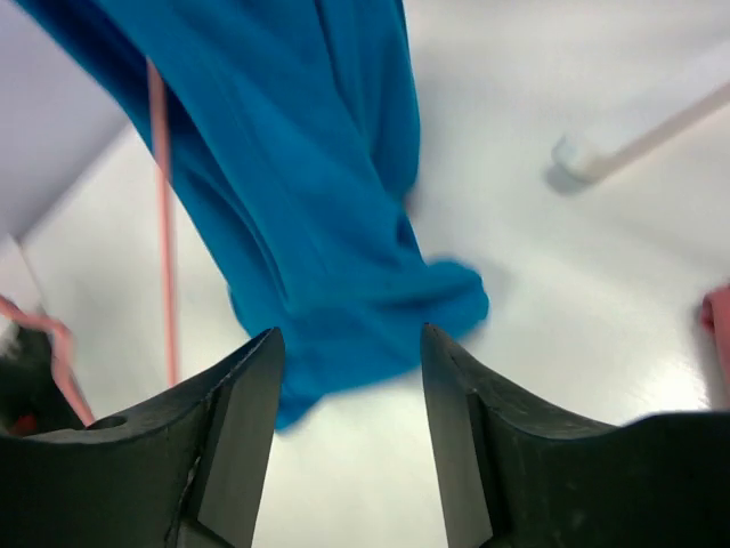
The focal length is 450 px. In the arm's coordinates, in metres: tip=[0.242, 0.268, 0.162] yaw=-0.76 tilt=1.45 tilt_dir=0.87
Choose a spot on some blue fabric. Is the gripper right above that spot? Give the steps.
Blue fabric: pixel (343, 284)
Spot straight below the gripper: (459, 431)
Gap right in the picture ~ -0.038 m
Gap up in the picture ~ 0.066 m
Picture right, in the arm's axes = (cos(yaw), sin(yaw)) = (cos(-0.76), sin(-0.76)) = (0.725, -0.689)
Picture up, in the arm's axes = (-sin(yaw), cos(yaw)) = (0.689, 0.725)
Move = gap right * picture right + gap up * picture up = -0.038 * (0.725, -0.689) + 0.066 * (0.689, 0.725) = (0.018, 0.074) m
Goal = tip + move = (0.242, 0.268) + (0.018, 0.074) = (0.260, 0.342) m
Distance to move = sqrt(0.018**2 + 0.074**2) = 0.076 m
Lined up (within 0.02 m)? 0.076 >= 0.02, so no
